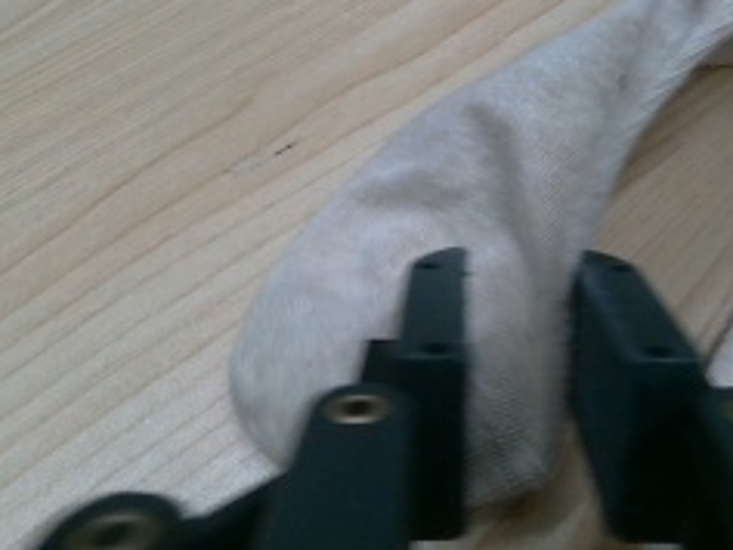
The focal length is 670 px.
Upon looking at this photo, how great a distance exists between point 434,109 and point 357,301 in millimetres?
51

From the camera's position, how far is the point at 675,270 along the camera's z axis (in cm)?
12.6

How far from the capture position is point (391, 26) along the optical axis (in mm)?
182

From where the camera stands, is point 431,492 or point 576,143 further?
point 576,143

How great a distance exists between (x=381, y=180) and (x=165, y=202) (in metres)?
0.060

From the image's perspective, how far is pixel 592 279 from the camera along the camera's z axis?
0.089m

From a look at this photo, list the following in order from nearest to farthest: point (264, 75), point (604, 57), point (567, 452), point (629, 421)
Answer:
point (629, 421)
point (567, 452)
point (604, 57)
point (264, 75)

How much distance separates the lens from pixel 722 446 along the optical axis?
60mm

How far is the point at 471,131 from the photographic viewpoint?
123 mm

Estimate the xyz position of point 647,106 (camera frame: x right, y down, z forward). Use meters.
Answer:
(0.049, -0.029, 0.111)

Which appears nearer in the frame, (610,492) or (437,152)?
(610,492)

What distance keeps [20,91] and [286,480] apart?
0.170 meters

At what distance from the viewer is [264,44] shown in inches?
7.32

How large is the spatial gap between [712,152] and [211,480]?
0.122 metres

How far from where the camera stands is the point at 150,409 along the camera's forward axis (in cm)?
13.2

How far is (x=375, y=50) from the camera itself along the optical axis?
17.8 centimetres

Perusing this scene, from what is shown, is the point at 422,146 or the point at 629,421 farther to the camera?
the point at 422,146

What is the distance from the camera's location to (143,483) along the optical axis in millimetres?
124

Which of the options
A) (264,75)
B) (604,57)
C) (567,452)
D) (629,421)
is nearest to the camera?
(629,421)

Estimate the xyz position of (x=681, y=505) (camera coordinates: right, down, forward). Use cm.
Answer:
(3.5, 2.6, 7.1)

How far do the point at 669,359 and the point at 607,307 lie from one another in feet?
0.043

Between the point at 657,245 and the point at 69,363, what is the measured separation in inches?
4.72

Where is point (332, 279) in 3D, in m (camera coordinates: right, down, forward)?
(-0.005, 0.001, 0.113)
